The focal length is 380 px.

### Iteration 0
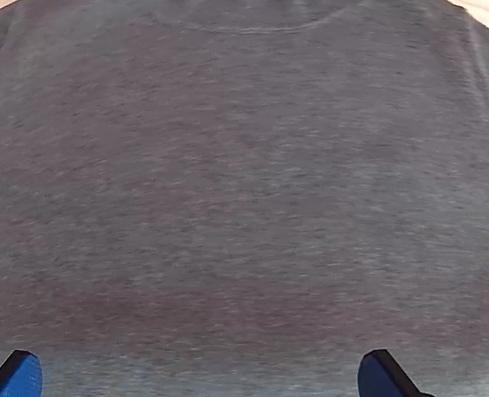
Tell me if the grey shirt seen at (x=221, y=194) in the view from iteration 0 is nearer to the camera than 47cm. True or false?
True
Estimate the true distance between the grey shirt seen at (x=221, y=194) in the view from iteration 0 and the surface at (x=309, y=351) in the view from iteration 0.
8.7cm

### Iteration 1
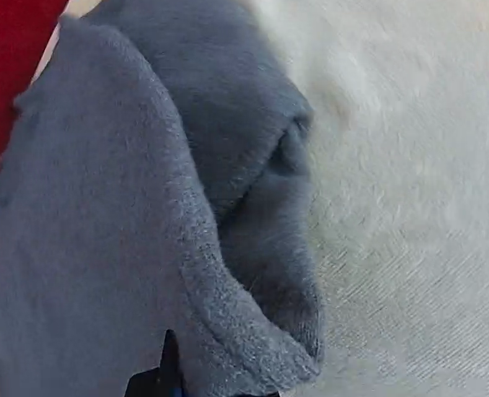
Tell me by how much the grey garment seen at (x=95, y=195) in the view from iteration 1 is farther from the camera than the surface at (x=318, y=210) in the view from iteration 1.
3.7cm
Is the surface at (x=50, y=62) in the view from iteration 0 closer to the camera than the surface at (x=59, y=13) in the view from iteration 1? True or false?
True

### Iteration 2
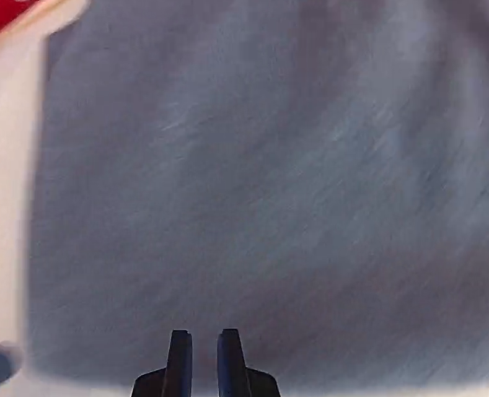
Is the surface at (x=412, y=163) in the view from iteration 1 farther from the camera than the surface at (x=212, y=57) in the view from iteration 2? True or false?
False
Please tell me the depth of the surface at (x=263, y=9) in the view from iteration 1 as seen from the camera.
15.6cm
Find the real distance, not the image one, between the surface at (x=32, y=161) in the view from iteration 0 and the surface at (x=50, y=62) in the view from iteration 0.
6.9cm
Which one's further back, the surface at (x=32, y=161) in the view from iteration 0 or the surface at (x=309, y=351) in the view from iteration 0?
The surface at (x=32, y=161) in the view from iteration 0
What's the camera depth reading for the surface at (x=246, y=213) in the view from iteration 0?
18.7cm
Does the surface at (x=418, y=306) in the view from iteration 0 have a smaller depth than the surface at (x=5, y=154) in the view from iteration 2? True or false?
True
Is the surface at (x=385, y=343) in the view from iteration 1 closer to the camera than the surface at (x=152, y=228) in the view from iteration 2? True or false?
True
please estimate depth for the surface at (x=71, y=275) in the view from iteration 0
17.3cm
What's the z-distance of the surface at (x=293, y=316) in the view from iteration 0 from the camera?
16.9cm
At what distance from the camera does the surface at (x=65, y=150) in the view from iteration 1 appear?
20.5cm
